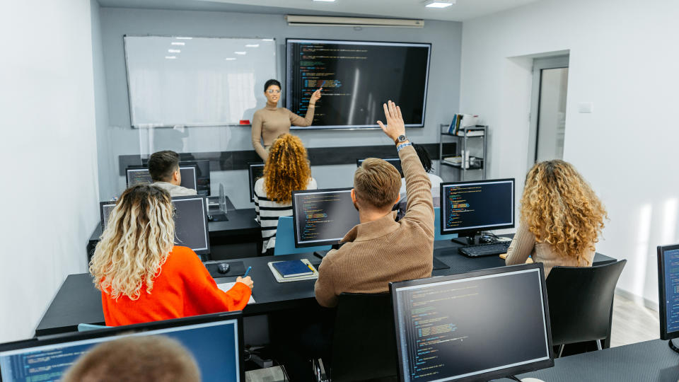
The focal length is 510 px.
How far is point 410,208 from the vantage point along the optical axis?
6.61 feet

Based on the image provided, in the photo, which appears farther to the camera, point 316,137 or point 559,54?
point 316,137

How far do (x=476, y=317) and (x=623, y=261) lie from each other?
3.32 feet

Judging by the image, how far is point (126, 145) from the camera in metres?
5.41

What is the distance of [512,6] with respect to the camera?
17.1 feet

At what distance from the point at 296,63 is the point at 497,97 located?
2262 millimetres

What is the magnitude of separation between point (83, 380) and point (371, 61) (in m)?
5.62

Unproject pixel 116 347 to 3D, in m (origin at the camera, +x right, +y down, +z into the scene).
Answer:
(-0.31, 0.22, 0.72)

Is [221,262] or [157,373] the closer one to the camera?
[157,373]

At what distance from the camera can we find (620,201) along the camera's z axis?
4.14m

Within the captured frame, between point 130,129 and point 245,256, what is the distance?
7.93 ft

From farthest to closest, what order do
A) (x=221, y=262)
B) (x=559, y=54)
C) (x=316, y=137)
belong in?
(x=316, y=137) → (x=559, y=54) → (x=221, y=262)

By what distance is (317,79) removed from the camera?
580 cm

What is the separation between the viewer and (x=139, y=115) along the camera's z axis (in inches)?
212

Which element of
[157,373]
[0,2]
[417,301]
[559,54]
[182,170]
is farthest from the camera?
[559,54]

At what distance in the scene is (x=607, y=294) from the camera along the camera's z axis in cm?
214

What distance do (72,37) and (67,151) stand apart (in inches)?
37.1

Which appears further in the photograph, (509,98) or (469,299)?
(509,98)

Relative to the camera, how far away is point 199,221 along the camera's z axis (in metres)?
2.74

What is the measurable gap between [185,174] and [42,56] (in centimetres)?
154

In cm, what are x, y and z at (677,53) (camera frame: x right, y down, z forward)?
(237, -97, 360)

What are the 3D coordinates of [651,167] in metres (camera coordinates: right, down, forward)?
(2.34, -0.18, 3.83)

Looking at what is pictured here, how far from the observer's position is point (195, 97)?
18.1 feet
